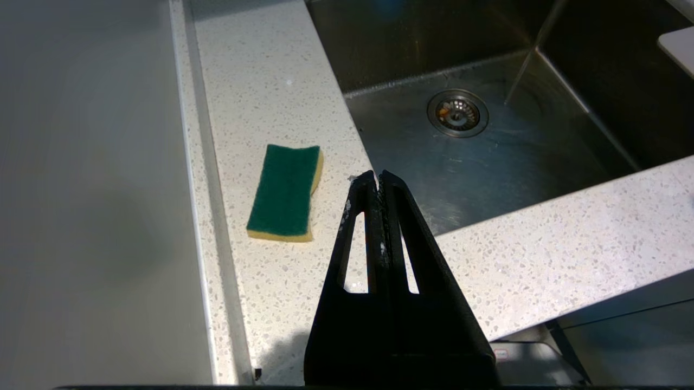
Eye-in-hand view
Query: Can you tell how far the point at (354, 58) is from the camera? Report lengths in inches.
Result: 25.1 inches.
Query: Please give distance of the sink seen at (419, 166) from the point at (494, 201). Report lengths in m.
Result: 0.139 metres.
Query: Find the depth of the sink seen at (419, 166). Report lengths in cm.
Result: 62.7 centimetres.
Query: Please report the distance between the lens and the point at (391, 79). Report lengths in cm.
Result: 70.0 centimetres.
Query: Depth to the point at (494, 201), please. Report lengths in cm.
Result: 58.6 centimetres.
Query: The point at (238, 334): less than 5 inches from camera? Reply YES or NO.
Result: NO.
